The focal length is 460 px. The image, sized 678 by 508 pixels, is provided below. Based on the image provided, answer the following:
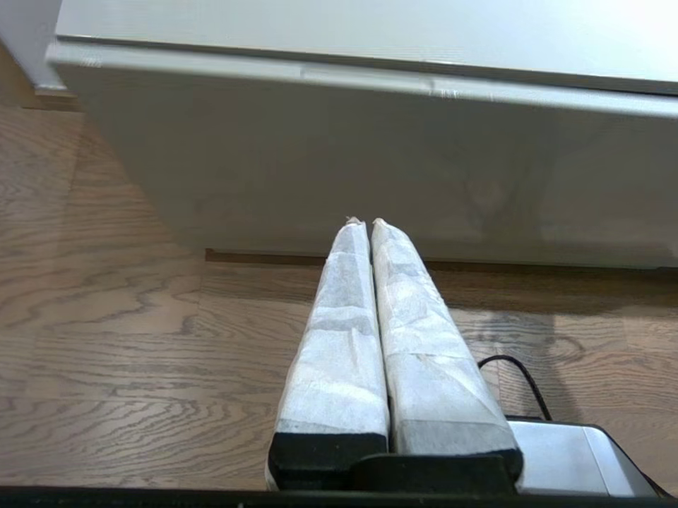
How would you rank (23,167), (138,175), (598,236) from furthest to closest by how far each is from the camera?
(23,167) → (598,236) → (138,175)

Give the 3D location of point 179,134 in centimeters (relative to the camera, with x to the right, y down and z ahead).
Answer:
(-18.1, -13.5, 51.7)

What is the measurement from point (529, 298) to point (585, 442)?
1.293 feet

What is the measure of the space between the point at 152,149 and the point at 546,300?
0.879 meters

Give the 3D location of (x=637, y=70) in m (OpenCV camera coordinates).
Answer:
(0.293, -0.180, 0.458)

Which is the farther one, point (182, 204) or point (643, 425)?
point (643, 425)

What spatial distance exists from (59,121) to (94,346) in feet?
1.779

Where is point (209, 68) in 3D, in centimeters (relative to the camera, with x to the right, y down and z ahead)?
(-11.9, -17.0, 42.0)

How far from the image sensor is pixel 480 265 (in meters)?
1.052

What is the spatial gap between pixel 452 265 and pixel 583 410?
40.7 cm

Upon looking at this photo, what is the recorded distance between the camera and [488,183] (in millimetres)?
630

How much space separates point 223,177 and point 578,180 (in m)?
0.473

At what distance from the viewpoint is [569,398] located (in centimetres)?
97.5

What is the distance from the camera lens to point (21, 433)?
2.777ft

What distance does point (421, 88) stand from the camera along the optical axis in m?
0.446

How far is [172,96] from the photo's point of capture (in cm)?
45.3

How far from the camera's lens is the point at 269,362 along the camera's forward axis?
936mm

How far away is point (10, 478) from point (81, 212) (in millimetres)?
530

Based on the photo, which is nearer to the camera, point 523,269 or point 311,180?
point 311,180

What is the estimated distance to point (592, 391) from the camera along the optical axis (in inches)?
38.76

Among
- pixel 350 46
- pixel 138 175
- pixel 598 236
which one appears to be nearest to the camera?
pixel 350 46

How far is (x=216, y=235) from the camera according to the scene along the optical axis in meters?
0.849

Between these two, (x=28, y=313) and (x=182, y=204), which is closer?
(x=182, y=204)
